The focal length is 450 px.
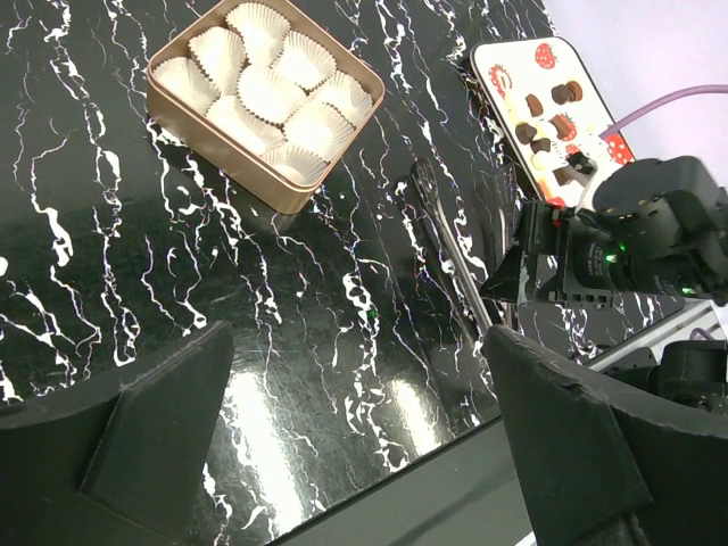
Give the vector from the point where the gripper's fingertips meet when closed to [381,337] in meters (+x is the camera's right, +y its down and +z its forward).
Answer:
(0.019, 0.044, 0.320)

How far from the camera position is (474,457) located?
472 millimetres

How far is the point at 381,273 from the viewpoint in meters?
0.491

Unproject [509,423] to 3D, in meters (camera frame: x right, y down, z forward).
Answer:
(0.042, 0.043, 0.129)

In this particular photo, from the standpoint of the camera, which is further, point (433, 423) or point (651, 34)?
point (651, 34)

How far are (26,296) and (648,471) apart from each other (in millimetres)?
419

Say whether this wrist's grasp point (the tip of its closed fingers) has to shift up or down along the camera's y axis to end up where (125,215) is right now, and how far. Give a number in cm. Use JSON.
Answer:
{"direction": "up", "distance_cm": 7.5}

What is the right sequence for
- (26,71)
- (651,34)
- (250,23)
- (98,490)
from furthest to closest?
(651,34), (250,23), (26,71), (98,490)

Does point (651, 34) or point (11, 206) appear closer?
point (11, 206)

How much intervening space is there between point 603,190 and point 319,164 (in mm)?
266

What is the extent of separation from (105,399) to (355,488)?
0.380 metres

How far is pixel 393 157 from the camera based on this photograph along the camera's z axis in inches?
21.42

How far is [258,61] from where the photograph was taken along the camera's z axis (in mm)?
468

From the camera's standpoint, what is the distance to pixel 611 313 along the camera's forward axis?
635 millimetres

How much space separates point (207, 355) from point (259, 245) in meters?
0.327

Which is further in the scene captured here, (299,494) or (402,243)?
(402,243)

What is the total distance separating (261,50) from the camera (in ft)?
1.551

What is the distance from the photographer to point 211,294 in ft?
1.337

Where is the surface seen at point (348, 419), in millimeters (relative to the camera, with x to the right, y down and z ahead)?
(-17, 137, 429)

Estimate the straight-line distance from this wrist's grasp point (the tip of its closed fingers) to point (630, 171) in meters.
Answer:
0.292

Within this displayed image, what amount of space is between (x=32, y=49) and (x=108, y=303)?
0.249 metres

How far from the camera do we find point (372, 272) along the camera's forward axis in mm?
486

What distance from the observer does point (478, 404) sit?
1.627 ft

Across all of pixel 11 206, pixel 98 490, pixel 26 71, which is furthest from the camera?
pixel 26 71

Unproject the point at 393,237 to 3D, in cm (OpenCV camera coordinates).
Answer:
(3.1, -4.6, 51.1)

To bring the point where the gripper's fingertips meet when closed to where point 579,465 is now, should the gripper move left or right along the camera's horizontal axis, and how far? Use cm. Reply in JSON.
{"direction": "right", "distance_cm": 4.5}

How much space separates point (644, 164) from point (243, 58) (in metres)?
0.388
